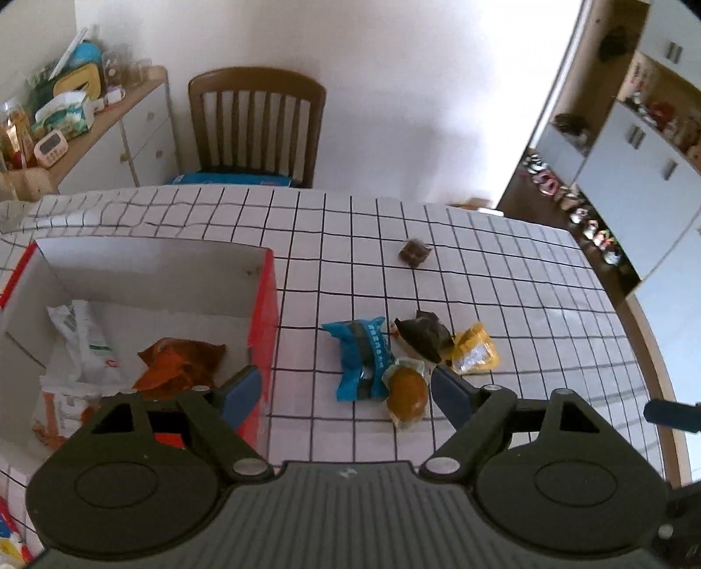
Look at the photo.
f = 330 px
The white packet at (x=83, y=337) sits 234 millimeters from the camera.
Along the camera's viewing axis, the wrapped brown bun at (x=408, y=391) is 267 millimeters out.
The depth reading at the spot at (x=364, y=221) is 428 millimeters.
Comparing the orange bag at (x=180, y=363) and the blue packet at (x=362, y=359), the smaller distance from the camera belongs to the orange bag.
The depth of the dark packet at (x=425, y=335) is 284 millimeters.
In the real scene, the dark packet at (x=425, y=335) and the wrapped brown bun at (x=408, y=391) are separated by 53 millimeters, point to point.
